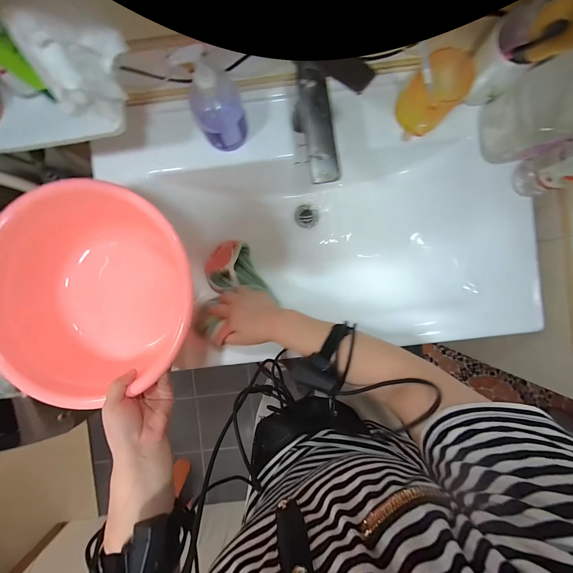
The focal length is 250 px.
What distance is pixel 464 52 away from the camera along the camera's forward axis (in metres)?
0.400

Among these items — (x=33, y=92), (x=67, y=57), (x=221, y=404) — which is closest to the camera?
(x=67, y=57)

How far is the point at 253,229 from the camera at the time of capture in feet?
1.904

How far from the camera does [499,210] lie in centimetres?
48.3

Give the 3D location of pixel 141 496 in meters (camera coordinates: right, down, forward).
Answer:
(-0.176, 0.255, 0.301)

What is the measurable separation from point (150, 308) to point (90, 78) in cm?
33.3

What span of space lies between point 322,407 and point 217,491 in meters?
1.264

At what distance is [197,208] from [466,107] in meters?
0.550

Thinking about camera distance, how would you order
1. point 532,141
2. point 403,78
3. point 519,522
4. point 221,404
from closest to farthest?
point 519,522 → point 532,141 → point 403,78 → point 221,404

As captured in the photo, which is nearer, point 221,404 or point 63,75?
point 63,75

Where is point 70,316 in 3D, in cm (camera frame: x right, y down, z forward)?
(-36.2, 5.1, 41.5)

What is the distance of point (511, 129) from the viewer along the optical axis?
39.9 cm

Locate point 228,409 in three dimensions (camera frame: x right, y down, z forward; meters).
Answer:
(-0.335, 0.715, 1.437)

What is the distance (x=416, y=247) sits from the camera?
59.5 centimetres

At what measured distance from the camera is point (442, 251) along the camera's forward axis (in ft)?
1.865

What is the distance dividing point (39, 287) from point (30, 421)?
0.296 m

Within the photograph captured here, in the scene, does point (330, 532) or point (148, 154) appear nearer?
point (330, 532)

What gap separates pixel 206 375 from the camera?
1.401 metres

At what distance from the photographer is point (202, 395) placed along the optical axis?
4.564 feet

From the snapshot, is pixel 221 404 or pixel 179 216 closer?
pixel 179 216

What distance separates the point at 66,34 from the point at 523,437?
0.548 meters

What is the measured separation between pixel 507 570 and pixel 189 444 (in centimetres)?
154.9

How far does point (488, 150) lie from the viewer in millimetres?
442
